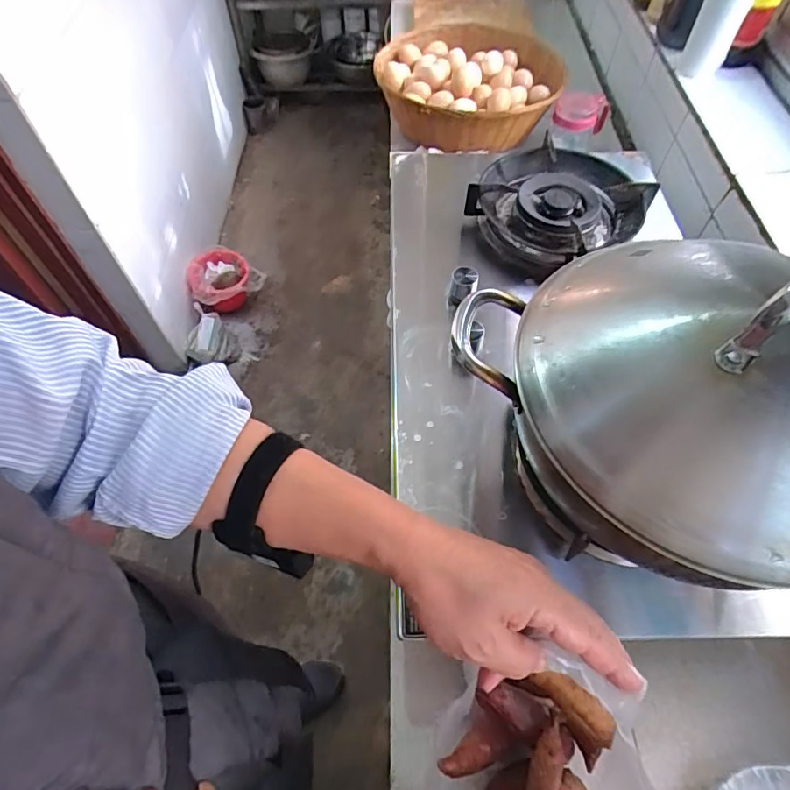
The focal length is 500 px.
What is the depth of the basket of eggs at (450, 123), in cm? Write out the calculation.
Edges: (374, 77), (565, 77)
Actual size ≈ 37.9 cm
Apparent size = 565 − 374 = 191 px
Depth = focal length × actual size / apparent size = 500 × 37.9 / 191 = 99.2 cm
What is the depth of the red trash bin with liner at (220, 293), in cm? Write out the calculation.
Edges: (219, 247), (219, 314)
Actual size ≈ 23.0 cm
Apparent size = 314 − 247 = 67 px
Depth = focal length × actual size / apparent size = 500 × 23.0 / 67 = 171.6 cm
